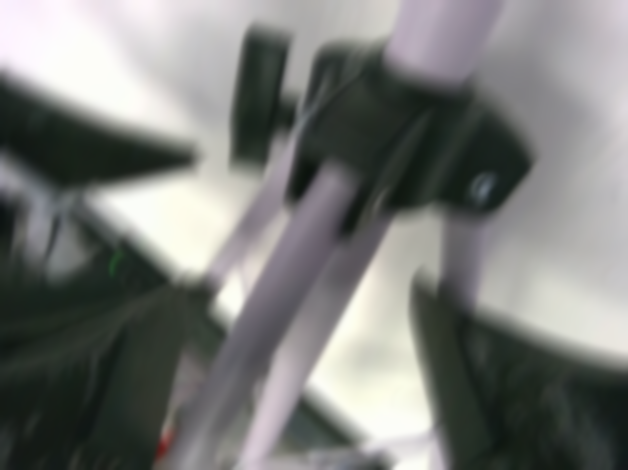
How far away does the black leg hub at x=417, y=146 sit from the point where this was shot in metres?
0.080

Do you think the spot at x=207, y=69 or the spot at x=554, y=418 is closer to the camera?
spot at x=554, y=418

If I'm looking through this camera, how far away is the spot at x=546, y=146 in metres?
0.126

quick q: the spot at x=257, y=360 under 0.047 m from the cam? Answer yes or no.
No.

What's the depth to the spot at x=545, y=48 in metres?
0.111

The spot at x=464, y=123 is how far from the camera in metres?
0.079

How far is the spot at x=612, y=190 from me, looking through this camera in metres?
0.121

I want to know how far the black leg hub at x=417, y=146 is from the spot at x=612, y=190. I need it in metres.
0.084

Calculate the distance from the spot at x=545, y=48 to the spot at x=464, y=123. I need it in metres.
0.058

